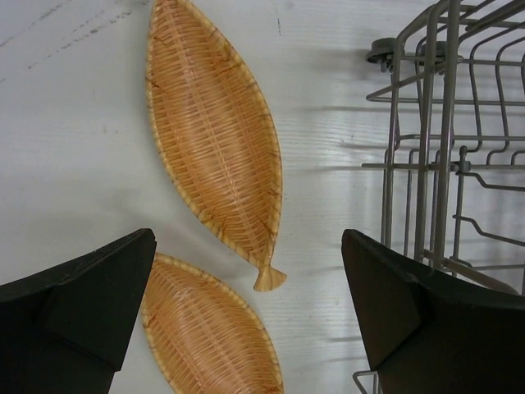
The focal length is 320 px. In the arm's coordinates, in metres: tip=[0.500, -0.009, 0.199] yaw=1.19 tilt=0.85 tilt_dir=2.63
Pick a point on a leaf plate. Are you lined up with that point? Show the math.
Leaf plate: pixel (215, 140)
Spot straight below the gripper: (233, 209)
Error right in the image ≈ -0.018 m
Error up in the image ≈ 0.068 m
Image right, in the arm's axes = (cos(yaw), sin(yaw)) = (cos(1.19), sin(1.19)) = (0.372, 0.928)
Image up, in the arm's axes = (-sin(yaw), cos(yaw)) = (-0.928, 0.372)
Move = error right · image right + error up · image up = -0.018 · (0.372, 0.928) + 0.068 · (-0.928, 0.372) = (-0.070, 0.009) m
New position = tip + move = (0.500, -0.009) + (-0.070, 0.009) = (0.430, 0.000) m
Length of the move = √((-0.070)² + 0.009²) = 0.071 m
Lined up (within 0.02 m)? 0.071 ≥ 0.02, so no
